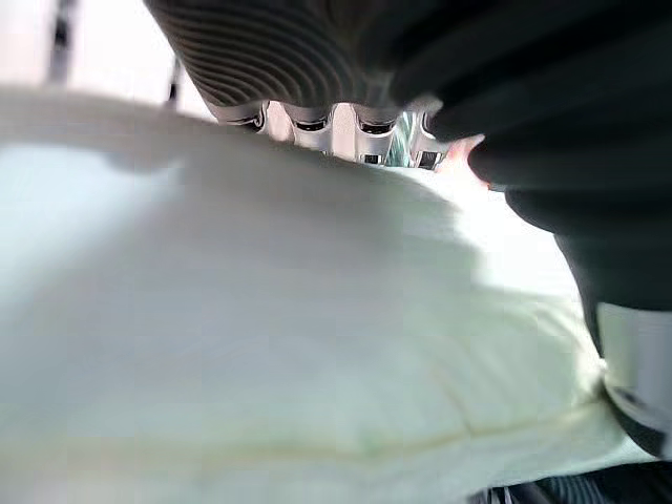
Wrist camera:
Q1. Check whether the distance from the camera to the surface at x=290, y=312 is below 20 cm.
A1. Yes.

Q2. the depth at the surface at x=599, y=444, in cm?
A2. In this image, the depth of the surface at x=599, y=444 is roughly 9.0 cm.

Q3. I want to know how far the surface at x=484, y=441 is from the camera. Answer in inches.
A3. The surface at x=484, y=441 lies at roughly 3.3 in from the camera.

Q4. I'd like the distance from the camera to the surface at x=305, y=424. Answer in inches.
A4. Relative to the camera, the surface at x=305, y=424 sits at a depth of 2.7 in.

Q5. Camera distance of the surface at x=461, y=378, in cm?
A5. The distance from the camera to the surface at x=461, y=378 is 8.6 cm.

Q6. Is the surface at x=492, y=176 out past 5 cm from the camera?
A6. Yes.

